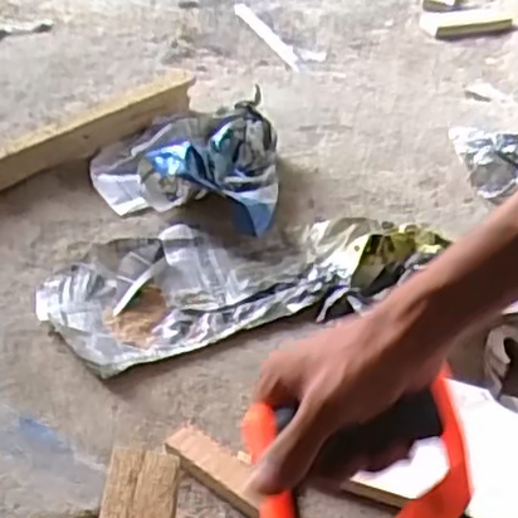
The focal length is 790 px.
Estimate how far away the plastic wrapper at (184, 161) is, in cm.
89.0
